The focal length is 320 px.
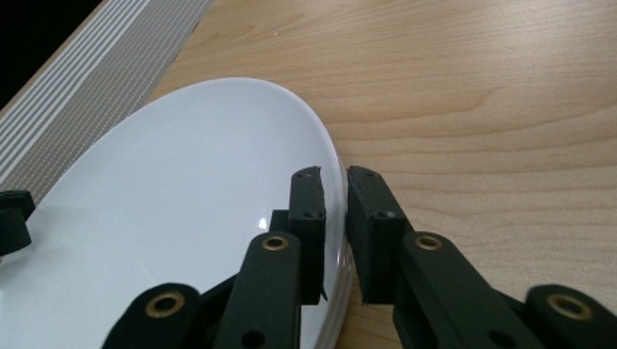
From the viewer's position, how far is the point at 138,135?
0.201m

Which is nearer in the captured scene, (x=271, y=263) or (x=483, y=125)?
(x=271, y=263)

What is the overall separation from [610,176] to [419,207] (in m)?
0.065

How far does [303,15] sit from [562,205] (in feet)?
0.713

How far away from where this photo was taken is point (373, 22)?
0.691 feet

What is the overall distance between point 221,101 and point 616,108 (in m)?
0.181

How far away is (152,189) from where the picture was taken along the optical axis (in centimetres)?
19.1

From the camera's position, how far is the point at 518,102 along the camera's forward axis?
0.139 m

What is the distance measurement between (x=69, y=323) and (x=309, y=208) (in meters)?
0.161

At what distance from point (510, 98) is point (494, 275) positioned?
8.2 centimetres

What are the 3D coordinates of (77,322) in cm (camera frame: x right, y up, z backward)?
(-11.7, -7.5, -16.0)

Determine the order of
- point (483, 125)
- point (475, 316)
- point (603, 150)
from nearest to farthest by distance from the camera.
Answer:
point (475, 316), point (603, 150), point (483, 125)

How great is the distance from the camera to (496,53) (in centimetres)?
15.8

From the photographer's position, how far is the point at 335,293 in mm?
88

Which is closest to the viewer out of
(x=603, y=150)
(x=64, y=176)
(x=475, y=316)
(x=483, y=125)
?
(x=475, y=316)

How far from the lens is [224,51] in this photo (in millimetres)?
270

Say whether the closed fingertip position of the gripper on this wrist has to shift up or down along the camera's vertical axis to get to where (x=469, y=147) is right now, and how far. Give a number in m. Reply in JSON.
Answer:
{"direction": "up", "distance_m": 0.020}

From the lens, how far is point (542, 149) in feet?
0.408

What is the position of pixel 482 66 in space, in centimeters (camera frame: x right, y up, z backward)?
(8.8, 5.5, -15.7)

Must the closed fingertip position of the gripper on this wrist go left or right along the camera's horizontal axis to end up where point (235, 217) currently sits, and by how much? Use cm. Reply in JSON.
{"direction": "left", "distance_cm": 4.6}

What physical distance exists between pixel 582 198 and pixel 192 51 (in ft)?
0.994

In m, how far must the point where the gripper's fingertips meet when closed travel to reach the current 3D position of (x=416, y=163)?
0.053

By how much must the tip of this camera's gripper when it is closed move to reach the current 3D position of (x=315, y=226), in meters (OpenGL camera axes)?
(-0.007, -0.004, 0.037)

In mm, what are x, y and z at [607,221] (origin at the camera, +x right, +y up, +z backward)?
(100, -15, -104)

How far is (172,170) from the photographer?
0.191 m

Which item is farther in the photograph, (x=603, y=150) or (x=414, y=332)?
(x=603, y=150)
